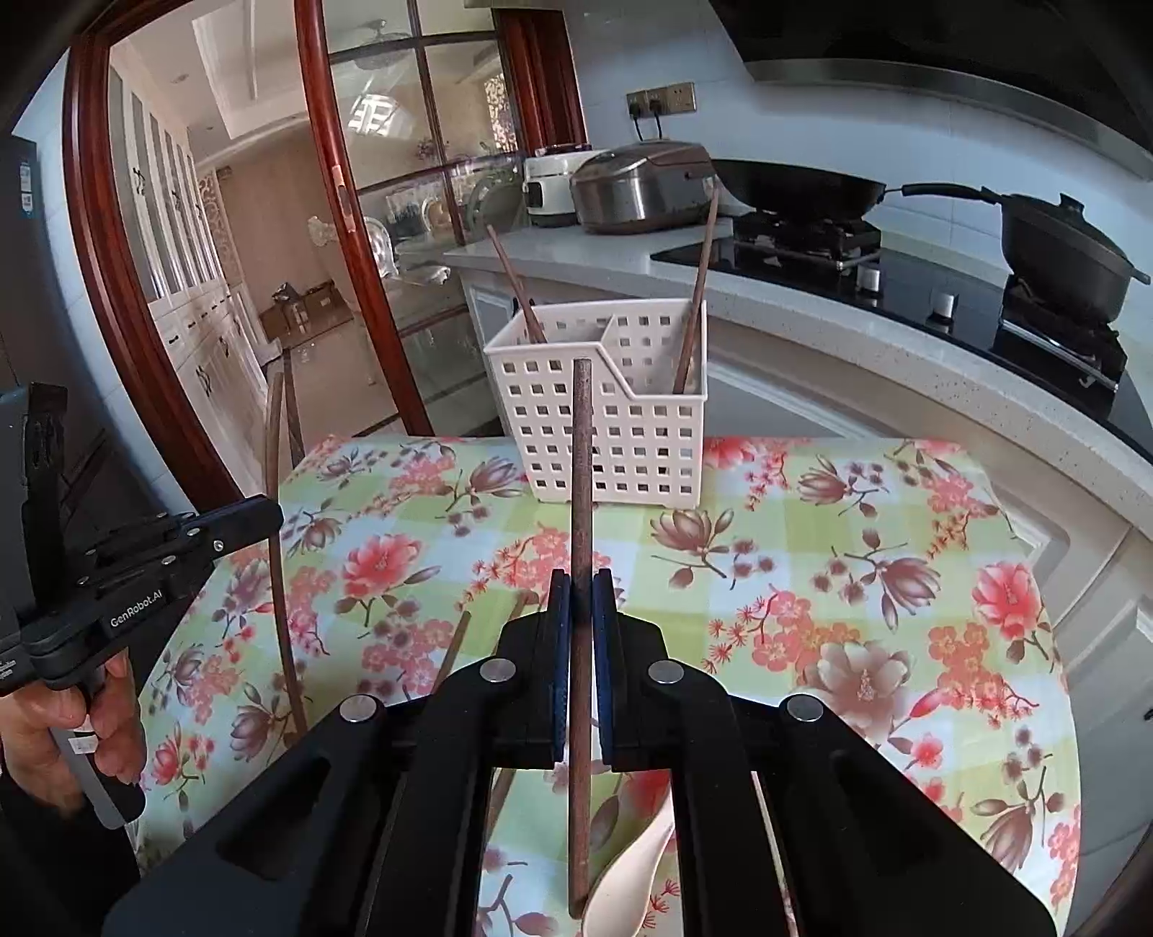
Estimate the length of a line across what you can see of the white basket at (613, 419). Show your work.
Real size: about 14.2 cm
Edges: (501, 403), (704, 403)
Apparent size = 704 - 501 = 203 px
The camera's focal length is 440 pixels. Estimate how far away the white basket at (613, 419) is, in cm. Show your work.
Depth = focal length * real size / apparent size = 440 * 14.2 / 203 = 30.8 cm
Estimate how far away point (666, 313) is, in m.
0.316
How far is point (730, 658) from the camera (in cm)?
24.4
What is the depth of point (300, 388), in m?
2.872
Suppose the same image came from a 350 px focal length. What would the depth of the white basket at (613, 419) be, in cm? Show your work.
Depth = focal length * real size / apparent size = 350 * 14.2 / 203 = 24.5 cm
